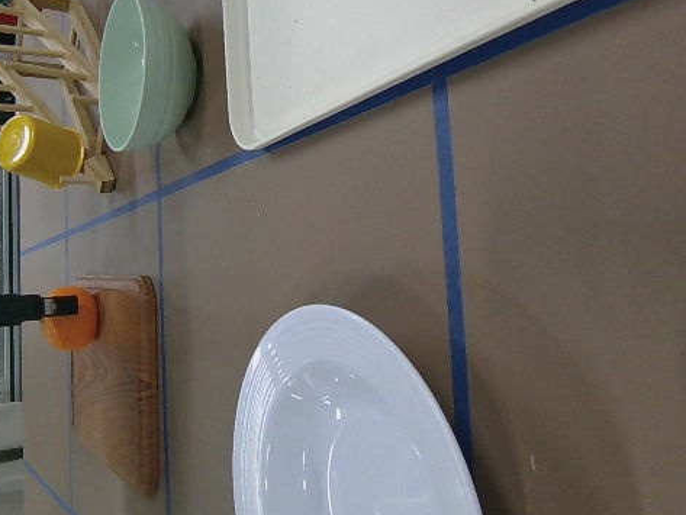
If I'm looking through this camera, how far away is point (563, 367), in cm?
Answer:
26.7 cm
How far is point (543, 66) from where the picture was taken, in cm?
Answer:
26.9 cm
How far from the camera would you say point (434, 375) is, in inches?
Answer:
13.0 in
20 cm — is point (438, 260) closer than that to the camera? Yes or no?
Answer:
no
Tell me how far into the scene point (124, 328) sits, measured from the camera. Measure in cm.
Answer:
69.7 cm
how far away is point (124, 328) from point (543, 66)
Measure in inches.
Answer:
21.6 in
